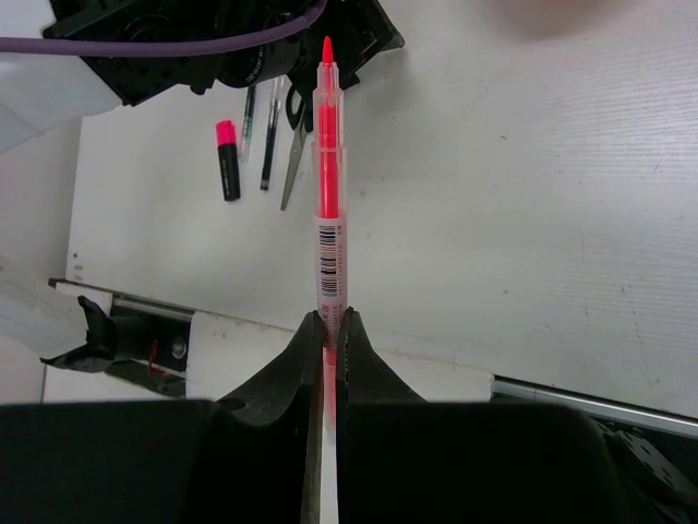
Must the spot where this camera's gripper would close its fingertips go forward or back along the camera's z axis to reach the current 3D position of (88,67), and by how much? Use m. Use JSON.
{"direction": "forward", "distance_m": 0.090}

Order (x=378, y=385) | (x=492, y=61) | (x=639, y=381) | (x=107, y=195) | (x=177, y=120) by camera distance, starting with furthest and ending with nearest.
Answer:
1. (x=107, y=195)
2. (x=177, y=120)
3. (x=492, y=61)
4. (x=639, y=381)
5. (x=378, y=385)

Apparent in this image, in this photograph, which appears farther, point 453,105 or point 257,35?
point 453,105

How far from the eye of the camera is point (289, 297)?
0.508m

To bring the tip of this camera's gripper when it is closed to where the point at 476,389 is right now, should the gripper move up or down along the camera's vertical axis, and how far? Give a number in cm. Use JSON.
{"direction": "down", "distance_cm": 9.3}

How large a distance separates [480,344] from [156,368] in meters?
0.477

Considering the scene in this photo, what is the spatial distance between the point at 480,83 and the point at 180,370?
519 millimetres

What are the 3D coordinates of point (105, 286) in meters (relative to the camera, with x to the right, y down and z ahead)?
(-0.414, 0.036, 0.720)

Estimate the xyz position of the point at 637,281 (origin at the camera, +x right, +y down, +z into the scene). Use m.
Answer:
(0.221, 0.012, 0.330)

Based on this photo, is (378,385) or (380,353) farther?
(380,353)

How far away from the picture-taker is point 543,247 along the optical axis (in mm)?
366

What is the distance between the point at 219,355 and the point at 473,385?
32.9 centimetres

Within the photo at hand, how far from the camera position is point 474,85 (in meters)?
0.404

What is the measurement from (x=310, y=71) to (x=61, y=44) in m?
0.194

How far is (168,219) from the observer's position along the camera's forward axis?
0.637m

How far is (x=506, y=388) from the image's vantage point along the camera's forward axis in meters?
0.376

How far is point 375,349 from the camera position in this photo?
44.4 cm

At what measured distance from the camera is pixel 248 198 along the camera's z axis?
55.3cm

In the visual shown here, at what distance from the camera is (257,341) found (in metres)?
0.527

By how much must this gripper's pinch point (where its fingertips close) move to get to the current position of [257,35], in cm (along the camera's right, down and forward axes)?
(-5.2, -16.1, 11.5)

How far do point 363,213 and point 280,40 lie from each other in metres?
0.209

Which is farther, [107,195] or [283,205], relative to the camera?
[107,195]

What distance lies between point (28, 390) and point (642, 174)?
39.66 inches

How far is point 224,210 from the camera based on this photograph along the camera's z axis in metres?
0.575

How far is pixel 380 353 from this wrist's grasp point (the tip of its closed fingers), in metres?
0.302

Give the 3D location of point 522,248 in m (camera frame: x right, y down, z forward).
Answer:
(0.150, -0.014, 0.375)

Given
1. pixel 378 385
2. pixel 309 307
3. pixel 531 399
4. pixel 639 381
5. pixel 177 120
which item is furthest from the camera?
pixel 177 120
